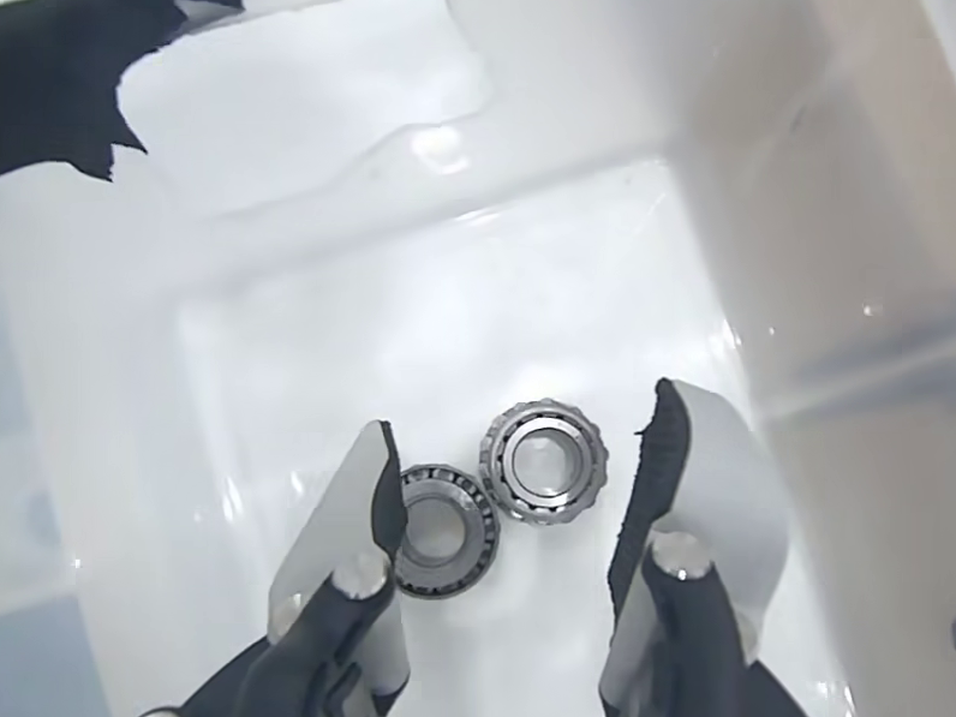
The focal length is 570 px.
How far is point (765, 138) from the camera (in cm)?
14.1
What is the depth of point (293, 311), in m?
0.182
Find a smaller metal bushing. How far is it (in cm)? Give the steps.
Pixel: (542, 452)
Edges: (481, 461), (605, 461)
Span in the image = 605 - 481 = 124 px
True span ≈ 3.6 cm
Distance = focal length · true span / span in the image = 570 · 3.6 / 124 = 16.5 cm
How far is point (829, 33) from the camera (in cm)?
11.0
